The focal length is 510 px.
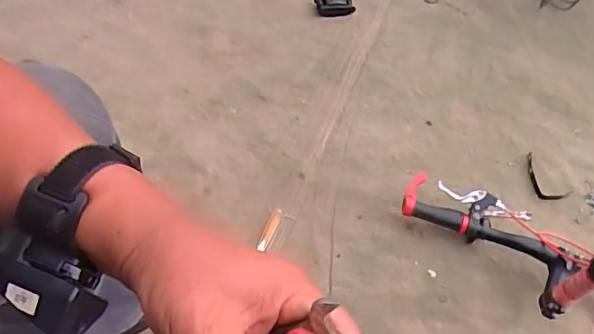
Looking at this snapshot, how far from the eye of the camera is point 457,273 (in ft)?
2.76

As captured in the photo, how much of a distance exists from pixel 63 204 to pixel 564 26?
113.6cm

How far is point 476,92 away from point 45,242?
34.82 inches

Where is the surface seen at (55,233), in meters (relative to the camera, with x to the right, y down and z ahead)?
(-0.133, 0.037, 0.291)

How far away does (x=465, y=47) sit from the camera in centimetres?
112.7

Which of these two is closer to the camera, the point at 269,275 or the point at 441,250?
the point at 269,275

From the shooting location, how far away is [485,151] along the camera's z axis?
0.94 meters

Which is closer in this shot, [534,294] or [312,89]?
[534,294]

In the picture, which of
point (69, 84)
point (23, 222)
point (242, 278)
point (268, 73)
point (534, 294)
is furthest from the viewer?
point (268, 73)

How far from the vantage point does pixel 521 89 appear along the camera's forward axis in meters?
1.03

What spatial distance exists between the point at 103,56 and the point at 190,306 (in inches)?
34.58

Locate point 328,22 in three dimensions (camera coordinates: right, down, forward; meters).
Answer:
(0.073, -0.318, 1.129)

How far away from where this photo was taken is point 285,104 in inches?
40.79

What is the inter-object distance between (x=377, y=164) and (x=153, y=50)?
532mm

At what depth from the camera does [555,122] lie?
3.211ft

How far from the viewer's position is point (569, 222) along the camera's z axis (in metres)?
0.89

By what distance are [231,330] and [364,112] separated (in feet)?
2.62

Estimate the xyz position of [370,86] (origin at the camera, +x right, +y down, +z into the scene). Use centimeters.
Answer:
(15.3, -16.6, 104.4)

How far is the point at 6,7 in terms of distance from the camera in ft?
3.61

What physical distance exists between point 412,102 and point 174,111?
0.47 meters

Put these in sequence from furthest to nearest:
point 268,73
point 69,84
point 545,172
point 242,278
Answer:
point 268,73
point 545,172
point 69,84
point 242,278

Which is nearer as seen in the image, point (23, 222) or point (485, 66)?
point (23, 222)

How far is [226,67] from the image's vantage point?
1.05 meters
